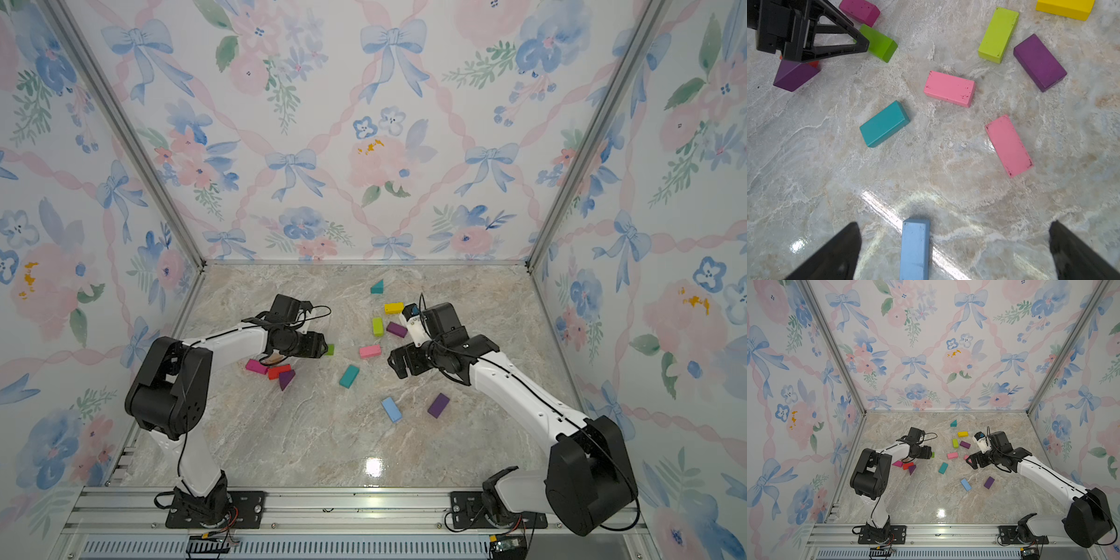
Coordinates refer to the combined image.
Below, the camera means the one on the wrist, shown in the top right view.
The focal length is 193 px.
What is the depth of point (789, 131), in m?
0.293
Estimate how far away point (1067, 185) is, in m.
0.206
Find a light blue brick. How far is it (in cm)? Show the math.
Pixel: (914, 252)
Endpoints: (901, 252), (929, 254)
Span in pixels = √((929 - 901)² + (254 - 252)²) = 28 px
Physical span ≈ 3.2 cm
Distance = focal length · physical span / span in pixels = 193 · 3.2 / 28 = 22.1 cm
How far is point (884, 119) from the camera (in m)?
0.248
